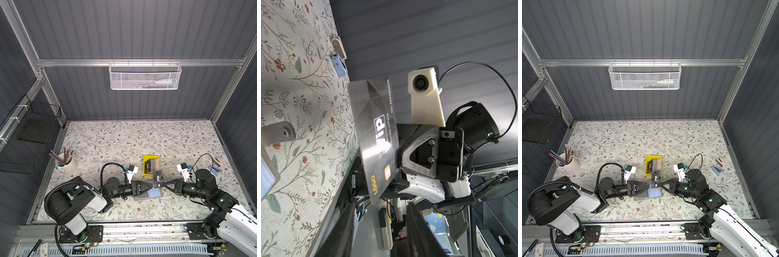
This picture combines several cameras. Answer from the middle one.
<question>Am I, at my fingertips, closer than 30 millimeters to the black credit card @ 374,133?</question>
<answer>No.</answer>
